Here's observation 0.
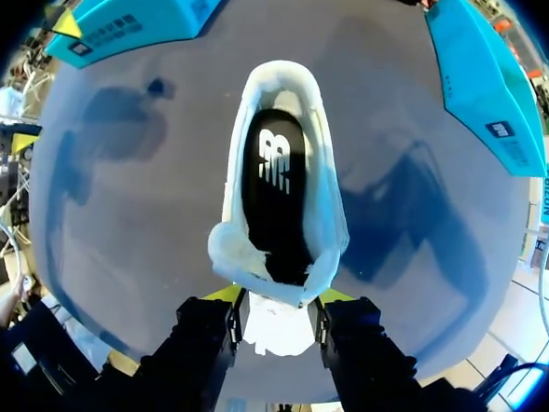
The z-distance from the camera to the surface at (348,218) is 8.7 inches.
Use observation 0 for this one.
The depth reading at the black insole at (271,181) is 7.0 inches.
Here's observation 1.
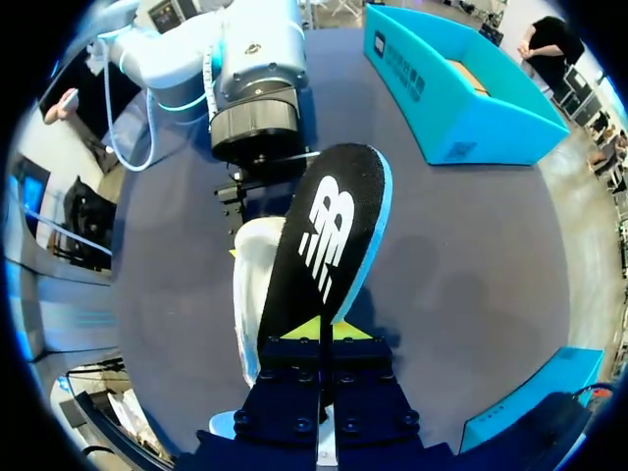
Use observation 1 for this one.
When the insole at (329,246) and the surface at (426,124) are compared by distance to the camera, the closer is the insole at (329,246).
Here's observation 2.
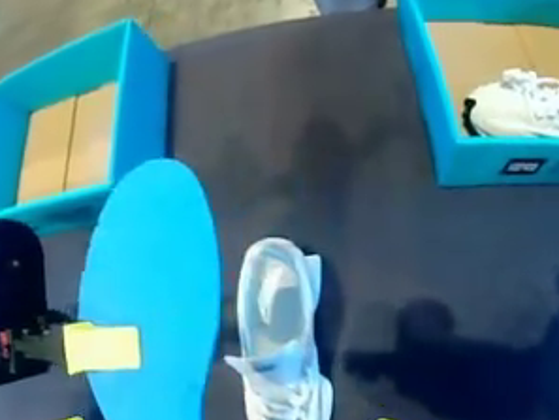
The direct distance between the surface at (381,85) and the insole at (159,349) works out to 20.5 inches.
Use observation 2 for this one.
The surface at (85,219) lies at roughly 22.8 inches from the camera.
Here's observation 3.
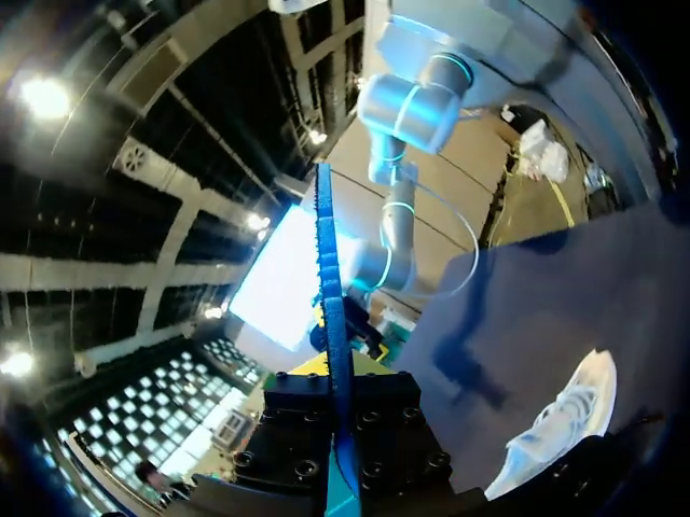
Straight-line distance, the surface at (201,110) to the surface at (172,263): 137.5 inches.
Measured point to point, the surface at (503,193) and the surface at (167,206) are 223.2 inches apart.
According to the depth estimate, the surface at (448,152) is 83.3 inches from the camera.
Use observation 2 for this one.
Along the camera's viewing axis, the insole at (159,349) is 7.2 inches out.
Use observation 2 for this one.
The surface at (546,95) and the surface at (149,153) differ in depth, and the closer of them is the surface at (546,95).
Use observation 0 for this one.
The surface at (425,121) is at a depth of 8.2 inches.
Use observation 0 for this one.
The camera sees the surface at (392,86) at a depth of 8.0 inches.
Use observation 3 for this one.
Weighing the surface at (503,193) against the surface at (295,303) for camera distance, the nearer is the surface at (295,303).
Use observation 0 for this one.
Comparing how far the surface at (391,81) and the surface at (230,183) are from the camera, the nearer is the surface at (230,183).
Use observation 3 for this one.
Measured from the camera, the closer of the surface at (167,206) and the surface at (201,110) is the surface at (201,110).
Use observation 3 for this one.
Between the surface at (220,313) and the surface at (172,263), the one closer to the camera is the surface at (172,263).
